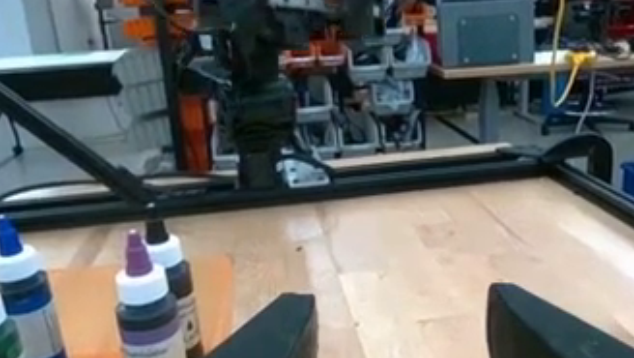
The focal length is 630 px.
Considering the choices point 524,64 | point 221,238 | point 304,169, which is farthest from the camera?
point 524,64

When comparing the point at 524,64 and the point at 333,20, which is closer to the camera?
the point at 333,20

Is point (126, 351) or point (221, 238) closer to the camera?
point (126, 351)

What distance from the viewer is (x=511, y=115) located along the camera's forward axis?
446.8cm

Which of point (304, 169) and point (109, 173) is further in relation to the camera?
point (304, 169)

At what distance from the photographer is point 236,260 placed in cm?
60.3

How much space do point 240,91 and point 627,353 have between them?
2.153 ft

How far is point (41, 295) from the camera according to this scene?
1.306 feet

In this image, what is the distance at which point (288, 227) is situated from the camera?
678 mm

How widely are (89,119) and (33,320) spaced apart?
11.459ft

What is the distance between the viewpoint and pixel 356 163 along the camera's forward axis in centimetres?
83.9

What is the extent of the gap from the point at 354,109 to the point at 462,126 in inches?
60.03

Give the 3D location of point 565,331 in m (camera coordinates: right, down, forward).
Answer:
(0.033, 0.020, 0.081)

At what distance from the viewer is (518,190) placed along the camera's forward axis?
732 millimetres

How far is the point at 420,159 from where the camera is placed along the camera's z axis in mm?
827

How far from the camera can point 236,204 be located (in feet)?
2.446

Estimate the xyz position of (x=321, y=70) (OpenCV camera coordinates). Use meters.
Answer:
(0.020, -0.383, 2.237)

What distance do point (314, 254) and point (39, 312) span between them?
0.265 meters

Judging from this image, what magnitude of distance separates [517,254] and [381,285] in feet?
0.440

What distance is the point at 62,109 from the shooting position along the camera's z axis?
364.4 centimetres

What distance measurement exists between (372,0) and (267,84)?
174 mm

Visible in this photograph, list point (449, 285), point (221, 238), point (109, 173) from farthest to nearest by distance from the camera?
1. point (109, 173)
2. point (221, 238)
3. point (449, 285)

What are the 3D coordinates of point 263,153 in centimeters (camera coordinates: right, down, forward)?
(-6.3, -2.9, 75.3)
